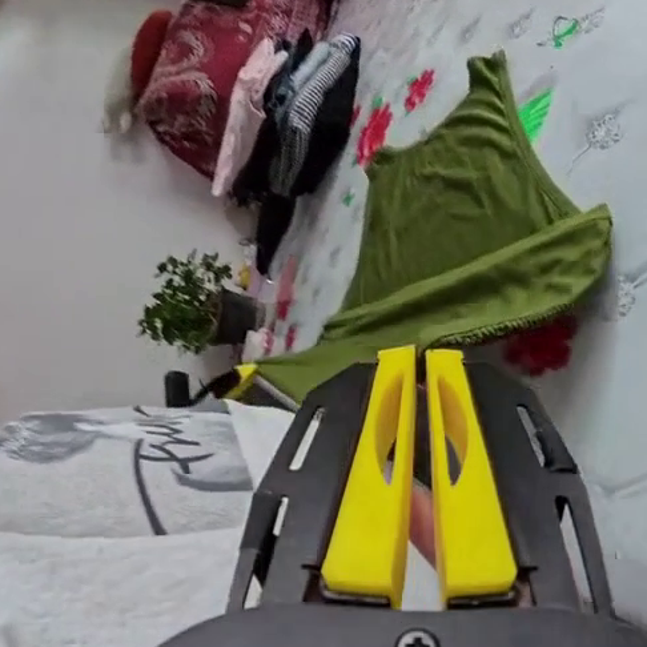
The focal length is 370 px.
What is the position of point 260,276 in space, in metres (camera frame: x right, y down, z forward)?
(-0.267, -0.197, 1.582)

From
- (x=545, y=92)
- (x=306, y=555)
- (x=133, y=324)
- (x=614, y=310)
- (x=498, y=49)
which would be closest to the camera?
(x=306, y=555)

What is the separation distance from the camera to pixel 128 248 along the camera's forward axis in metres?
1.725

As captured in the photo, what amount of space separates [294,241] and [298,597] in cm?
112.9

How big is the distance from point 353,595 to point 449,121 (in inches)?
19.10

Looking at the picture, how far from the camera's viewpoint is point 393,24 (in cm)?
73.6

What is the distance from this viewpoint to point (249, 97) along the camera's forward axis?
726 millimetres

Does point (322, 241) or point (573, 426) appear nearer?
point (573, 426)

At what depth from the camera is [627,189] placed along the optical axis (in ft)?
0.674

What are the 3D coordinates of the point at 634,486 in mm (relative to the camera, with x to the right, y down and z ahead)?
(194, 103, 169)

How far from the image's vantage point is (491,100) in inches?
13.74

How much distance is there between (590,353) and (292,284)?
0.913 metres

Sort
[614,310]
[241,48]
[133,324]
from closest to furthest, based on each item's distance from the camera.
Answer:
1. [614,310]
2. [241,48]
3. [133,324]

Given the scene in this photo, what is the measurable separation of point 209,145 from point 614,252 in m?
1.769

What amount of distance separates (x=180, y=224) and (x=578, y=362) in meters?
1.887

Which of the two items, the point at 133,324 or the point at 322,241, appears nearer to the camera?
the point at 322,241

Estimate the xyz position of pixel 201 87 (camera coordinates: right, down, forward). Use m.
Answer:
(-0.524, -0.938, 1.342)

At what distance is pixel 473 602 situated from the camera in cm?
5.0

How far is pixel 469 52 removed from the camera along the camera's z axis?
0.429m

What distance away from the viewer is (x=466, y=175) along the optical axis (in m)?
0.365

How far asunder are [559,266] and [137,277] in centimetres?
186.7

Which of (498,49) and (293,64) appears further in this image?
(293,64)

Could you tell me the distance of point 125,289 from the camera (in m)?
1.732
